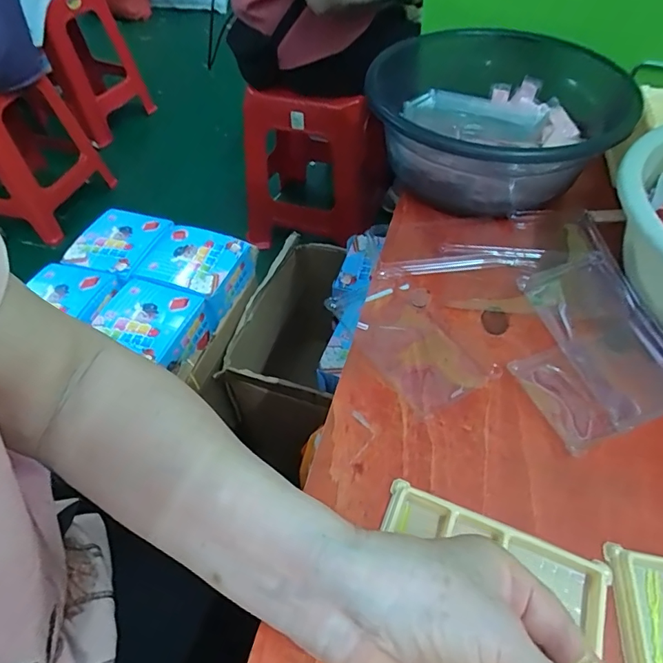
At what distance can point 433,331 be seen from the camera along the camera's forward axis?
1.330ft

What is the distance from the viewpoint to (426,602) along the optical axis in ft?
0.600

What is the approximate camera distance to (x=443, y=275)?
440 millimetres

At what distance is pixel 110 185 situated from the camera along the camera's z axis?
5.331 ft

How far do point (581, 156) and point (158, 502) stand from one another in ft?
1.385

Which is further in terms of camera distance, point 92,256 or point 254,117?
point 254,117

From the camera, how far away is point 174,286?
79.7 centimetres

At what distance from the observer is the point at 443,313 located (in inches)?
16.31

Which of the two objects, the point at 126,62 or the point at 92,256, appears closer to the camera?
the point at 92,256

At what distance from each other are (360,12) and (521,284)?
652mm

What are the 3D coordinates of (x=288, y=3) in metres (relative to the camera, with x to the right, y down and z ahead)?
(-0.084, -0.636, 0.889)

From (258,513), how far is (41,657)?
0.170m

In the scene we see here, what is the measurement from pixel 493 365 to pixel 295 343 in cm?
84.2

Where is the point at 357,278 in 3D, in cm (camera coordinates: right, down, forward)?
(4.5, -9.3, 80.6)

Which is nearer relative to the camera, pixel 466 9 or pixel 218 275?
pixel 466 9

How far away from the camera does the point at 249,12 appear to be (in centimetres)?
94.6

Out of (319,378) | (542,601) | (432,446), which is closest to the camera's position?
(542,601)

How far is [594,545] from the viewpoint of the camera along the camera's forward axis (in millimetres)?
293

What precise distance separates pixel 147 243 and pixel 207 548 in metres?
0.759

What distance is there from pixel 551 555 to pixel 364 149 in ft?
3.534

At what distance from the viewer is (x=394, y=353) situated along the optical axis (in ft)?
1.306

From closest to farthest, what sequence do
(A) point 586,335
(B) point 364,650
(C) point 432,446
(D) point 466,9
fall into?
1. (B) point 364,650
2. (C) point 432,446
3. (A) point 586,335
4. (D) point 466,9

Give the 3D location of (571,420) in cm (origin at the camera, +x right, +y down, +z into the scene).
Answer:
(18.7, 6.9, 35.6)
